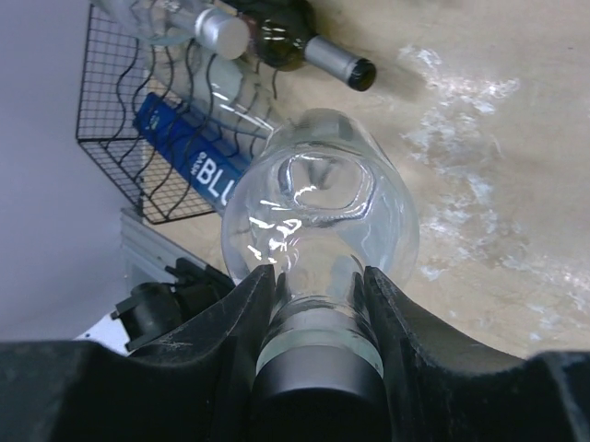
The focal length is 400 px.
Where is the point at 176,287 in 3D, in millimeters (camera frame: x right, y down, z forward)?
(-182, 104, 631)

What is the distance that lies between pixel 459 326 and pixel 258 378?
360mm

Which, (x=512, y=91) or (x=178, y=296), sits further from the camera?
(x=178, y=296)

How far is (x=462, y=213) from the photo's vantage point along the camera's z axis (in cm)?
37.5

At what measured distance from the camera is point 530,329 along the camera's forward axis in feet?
1.148

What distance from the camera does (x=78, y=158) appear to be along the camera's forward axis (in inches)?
28.20

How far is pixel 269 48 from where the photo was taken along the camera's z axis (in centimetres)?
40.7

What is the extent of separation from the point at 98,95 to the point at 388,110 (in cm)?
52.9

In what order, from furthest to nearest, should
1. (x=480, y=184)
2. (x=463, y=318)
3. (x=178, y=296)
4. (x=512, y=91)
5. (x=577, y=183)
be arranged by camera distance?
(x=178, y=296)
(x=463, y=318)
(x=480, y=184)
(x=512, y=91)
(x=577, y=183)

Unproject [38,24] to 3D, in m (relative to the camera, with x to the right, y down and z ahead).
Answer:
(-0.374, -0.288, 0.611)

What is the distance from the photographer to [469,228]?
373 mm

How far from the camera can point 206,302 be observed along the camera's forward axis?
0.615m

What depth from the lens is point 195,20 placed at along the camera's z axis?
333 mm

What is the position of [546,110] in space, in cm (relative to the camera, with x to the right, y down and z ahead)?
(20.7, -9.2, 31.5)

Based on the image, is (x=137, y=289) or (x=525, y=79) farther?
(x=137, y=289)

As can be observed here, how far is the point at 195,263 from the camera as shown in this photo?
26.77 inches

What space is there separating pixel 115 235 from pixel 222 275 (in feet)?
0.990

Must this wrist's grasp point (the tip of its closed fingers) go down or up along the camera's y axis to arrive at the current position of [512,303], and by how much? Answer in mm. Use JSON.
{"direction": "down", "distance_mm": 49}

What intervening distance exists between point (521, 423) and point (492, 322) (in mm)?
375

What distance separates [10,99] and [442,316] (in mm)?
671

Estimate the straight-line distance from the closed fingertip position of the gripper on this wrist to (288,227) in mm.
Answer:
29

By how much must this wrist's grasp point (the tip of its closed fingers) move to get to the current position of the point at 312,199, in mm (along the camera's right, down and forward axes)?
(-2, -37, 10)

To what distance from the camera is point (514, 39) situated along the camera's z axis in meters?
0.322

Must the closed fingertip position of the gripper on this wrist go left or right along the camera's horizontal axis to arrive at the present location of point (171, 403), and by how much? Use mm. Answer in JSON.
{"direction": "left", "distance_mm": 26}

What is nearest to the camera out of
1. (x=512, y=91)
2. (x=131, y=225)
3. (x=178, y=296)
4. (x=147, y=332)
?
(x=512, y=91)

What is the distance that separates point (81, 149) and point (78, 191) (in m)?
0.077

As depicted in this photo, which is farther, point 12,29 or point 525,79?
point 12,29
